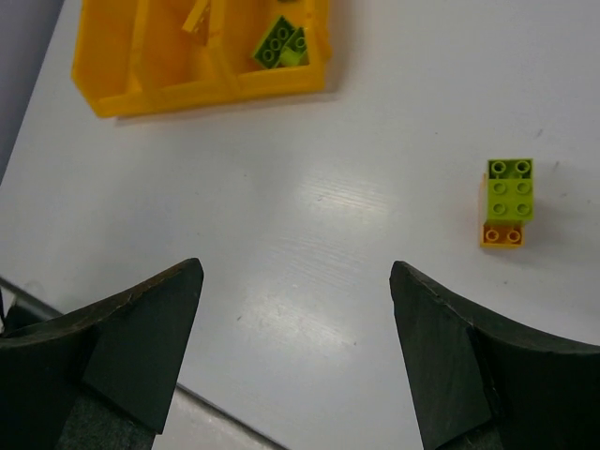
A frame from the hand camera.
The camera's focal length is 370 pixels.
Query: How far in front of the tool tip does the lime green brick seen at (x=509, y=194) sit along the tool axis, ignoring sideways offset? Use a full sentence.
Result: The forward distance from the fingertips along the gripper's axis to the lime green brick seen at (x=509, y=194) is 4.4 inches.
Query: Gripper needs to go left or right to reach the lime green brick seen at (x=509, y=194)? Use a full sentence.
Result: The lime green brick seen at (x=509, y=194) lies to the gripper's right.
